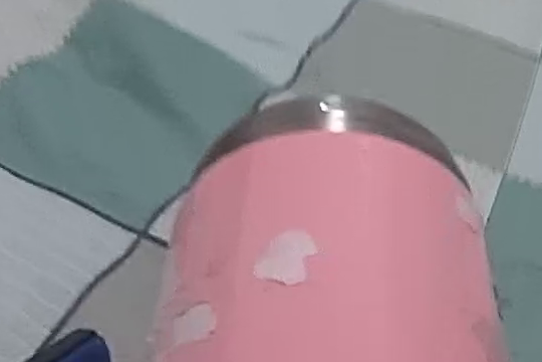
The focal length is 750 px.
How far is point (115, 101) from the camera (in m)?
0.283
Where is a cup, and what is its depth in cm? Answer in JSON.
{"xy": [335, 341], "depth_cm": 12.5}
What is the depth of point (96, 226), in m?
0.232
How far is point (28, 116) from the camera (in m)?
0.267
